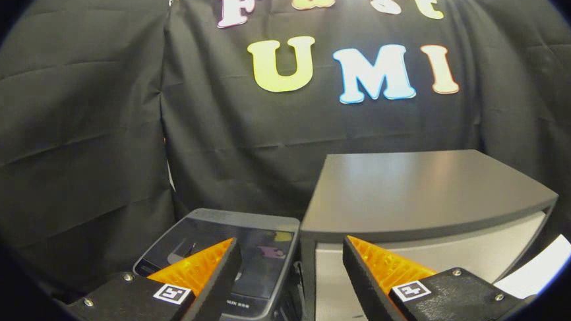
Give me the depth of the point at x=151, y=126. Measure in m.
0.859 metres
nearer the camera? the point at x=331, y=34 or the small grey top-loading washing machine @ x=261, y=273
The small grey top-loading washing machine @ x=261, y=273
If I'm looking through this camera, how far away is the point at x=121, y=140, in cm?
74.0 centimetres
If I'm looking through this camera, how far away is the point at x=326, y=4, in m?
0.815 metres
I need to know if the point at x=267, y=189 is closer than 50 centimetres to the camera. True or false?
False
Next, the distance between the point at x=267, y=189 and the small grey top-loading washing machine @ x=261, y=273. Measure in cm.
64.9 centimetres
